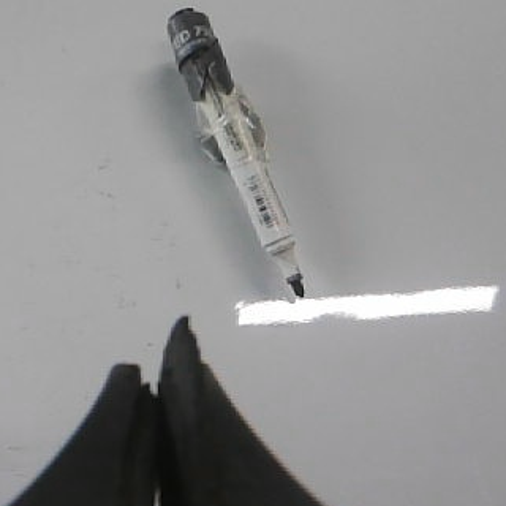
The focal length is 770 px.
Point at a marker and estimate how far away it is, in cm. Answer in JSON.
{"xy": [231, 127], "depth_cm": 33.8}
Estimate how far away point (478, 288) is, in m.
0.349
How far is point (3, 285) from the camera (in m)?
0.355
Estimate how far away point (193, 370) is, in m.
0.113
